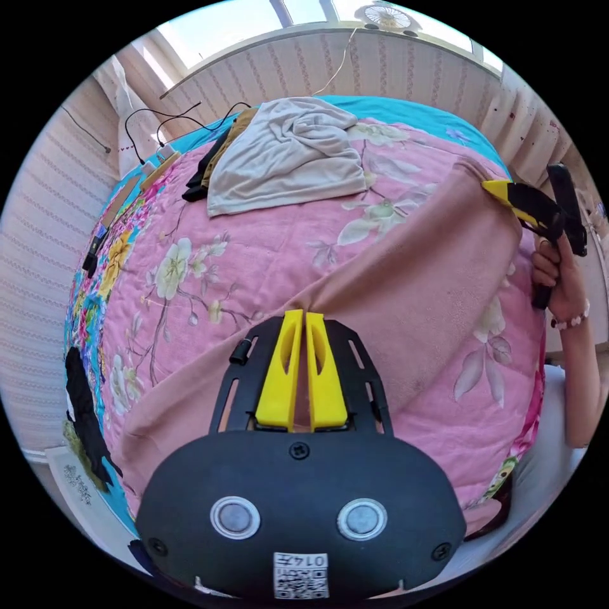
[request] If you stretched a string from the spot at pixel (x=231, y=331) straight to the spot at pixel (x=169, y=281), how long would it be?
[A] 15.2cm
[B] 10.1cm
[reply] [A] 15.2cm
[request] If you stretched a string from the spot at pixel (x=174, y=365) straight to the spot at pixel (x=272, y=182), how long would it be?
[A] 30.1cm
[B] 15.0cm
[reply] [A] 30.1cm
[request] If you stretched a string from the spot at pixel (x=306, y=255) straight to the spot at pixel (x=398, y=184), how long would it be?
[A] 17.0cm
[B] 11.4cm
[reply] [A] 17.0cm
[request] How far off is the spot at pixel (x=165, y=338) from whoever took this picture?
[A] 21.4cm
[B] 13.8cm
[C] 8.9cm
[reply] [A] 21.4cm
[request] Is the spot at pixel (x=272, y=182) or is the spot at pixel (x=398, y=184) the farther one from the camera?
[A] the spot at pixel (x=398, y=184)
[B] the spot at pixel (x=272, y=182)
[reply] [B] the spot at pixel (x=272, y=182)
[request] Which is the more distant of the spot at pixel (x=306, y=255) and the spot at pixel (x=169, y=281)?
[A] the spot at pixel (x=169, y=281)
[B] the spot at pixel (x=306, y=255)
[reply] [A] the spot at pixel (x=169, y=281)
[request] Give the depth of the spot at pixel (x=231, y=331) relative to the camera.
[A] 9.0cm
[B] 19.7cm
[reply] [B] 19.7cm
